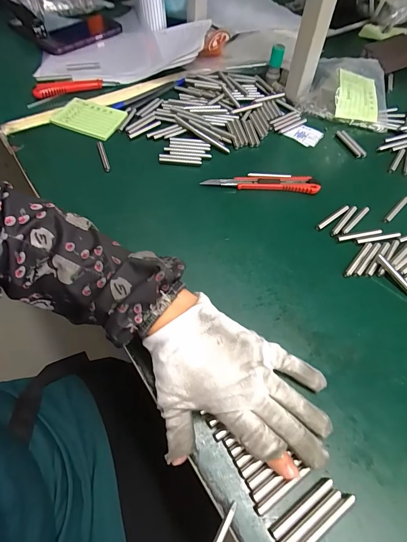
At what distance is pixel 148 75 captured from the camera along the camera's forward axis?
56.5 centimetres

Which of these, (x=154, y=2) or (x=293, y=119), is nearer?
(x=293, y=119)

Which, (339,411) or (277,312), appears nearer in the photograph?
(339,411)

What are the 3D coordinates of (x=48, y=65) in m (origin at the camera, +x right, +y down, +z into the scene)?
(-0.293, -0.390, 0.607)

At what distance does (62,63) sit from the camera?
1.985 feet

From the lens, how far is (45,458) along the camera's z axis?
0.34 m

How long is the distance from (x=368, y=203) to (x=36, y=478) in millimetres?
486

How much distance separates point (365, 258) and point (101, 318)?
0.964 ft

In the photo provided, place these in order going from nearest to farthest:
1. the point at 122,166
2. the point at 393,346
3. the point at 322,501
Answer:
the point at 322,501, the point at 393,346, the point at 122,166

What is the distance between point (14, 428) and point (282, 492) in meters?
0.28

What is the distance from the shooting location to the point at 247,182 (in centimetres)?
42.7

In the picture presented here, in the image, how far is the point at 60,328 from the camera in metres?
0.96

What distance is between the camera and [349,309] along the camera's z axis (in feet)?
1.10

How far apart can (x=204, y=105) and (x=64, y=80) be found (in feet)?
0.82

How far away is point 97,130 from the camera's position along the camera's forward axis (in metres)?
0.48

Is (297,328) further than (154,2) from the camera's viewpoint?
No

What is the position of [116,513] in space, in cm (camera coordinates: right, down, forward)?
(-10.3, 28.6, 37.7)

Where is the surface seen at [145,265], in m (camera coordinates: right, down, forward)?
(-0.044, -0.004, 0.244)

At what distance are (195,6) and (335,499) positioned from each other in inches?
33.13

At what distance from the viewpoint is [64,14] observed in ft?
2.40

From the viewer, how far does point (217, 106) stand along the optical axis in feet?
1.71

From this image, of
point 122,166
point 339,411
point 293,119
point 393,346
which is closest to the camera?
point 339,411

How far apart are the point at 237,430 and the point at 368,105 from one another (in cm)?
54.0
